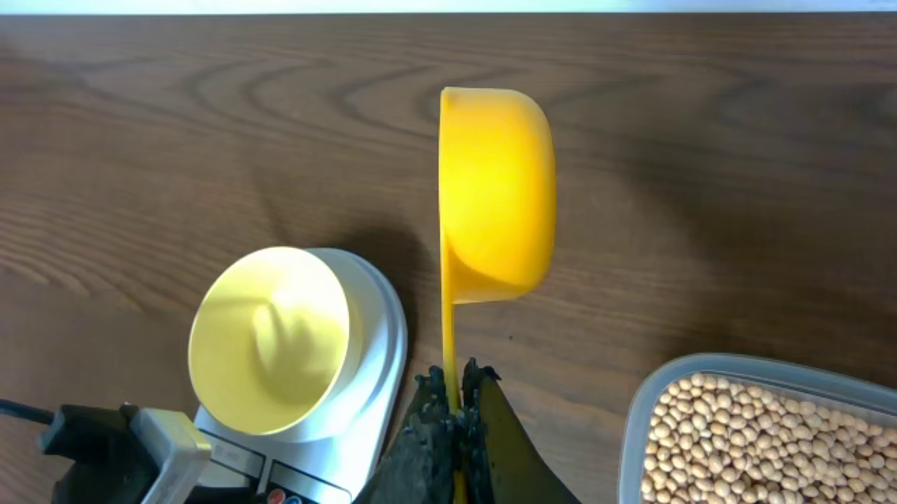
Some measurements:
In this wrist-cam shot, is the white scale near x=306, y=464 right of the fingers?
no

Along the gripper's pointing direction, how far is the fingertip plane from the white scale (cm)?
15.5 centimeters

to point at the yellow scoop near x=502, y=275 how must the gripper move in left right and up down
Report lengths in cm.
right by 1.4 centimeters; up by 2.1 centimeters

How far does the hand have to reach forward to get level with the pale yellow bowl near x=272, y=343 (cm)?
20.3 centimeters

Exercise: find the lateral displacement from the fingertips to the pale yellow bowl. Report lengths in cm.
left by 12.8 centimeters

how far in front of the tool tip is the yellow scoop near x=502, y=275, along the approach
Report lengths in cm.
2.4 centimeters

